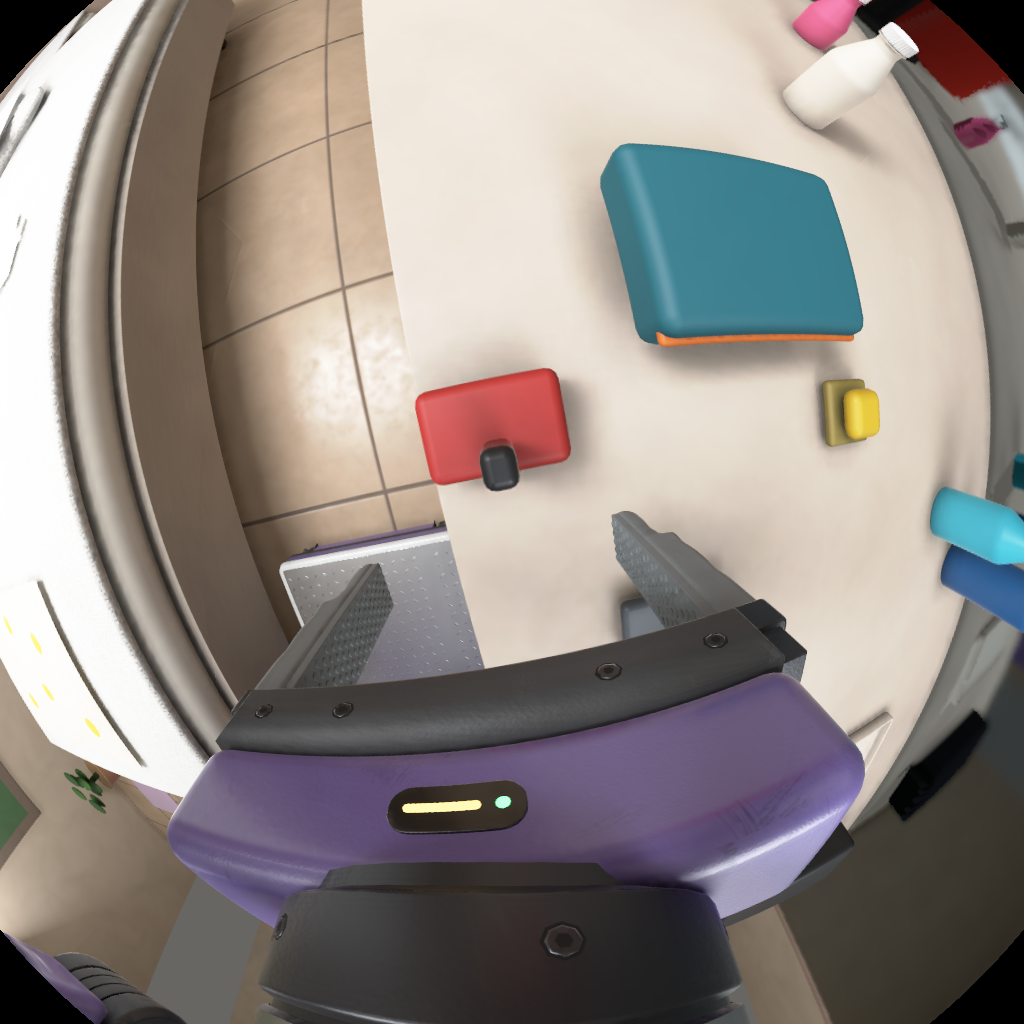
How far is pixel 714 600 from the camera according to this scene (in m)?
0.092

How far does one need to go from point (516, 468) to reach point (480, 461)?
17 millimetres

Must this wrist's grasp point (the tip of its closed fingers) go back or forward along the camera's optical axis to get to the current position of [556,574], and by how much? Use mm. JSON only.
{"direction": "forward", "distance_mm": 124}

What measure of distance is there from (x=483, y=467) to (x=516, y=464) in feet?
0.051

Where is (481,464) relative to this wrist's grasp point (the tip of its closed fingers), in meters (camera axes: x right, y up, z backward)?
(-0.008, 0.046, -0.002)

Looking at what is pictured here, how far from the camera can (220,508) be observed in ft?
2.734

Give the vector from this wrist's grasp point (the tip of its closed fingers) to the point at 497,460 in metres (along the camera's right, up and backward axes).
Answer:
(0.000, 0.048, 0.001)

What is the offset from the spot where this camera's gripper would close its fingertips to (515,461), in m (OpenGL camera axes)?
(0.008, 0.048, -0.003)

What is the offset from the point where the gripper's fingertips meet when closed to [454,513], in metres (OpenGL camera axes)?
(-0.036, 0.023, -0.107)

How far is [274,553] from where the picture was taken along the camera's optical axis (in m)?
1.119

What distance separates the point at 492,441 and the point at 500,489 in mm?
36

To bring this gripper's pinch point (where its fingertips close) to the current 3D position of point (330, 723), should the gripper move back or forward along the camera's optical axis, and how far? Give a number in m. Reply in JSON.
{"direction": "back", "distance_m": 0.122}

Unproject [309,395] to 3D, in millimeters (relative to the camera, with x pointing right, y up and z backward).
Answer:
(-575, 331, -999)

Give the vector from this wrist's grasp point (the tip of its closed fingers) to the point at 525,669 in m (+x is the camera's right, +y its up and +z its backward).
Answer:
(0.009, -0.005, 0.114)

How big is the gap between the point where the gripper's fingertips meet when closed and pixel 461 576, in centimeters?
12.8

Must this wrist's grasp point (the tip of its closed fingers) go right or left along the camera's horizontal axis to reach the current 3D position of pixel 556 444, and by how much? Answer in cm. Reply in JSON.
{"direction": "right", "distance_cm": 3.3}

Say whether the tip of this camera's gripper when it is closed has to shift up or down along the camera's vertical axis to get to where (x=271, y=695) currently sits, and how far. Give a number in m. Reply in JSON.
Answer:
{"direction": "down", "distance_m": 0.017}

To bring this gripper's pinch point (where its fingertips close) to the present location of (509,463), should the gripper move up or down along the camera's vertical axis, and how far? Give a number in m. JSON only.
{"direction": "up", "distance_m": 0.046}

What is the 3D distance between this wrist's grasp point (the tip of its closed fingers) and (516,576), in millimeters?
126

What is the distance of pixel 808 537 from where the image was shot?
0.311 metres
